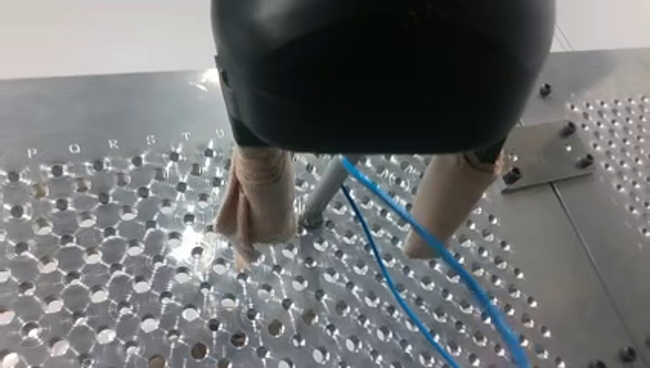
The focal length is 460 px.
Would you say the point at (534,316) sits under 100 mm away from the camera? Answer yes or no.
no

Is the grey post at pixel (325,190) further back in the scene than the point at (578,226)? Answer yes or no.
no

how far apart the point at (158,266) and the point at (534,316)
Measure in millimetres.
235 mm

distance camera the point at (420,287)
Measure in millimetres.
289 mm

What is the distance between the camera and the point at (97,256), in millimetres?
239 mm

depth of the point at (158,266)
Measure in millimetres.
247 mm

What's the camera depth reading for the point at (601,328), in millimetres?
319 mm

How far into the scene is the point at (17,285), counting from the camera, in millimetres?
222 mm

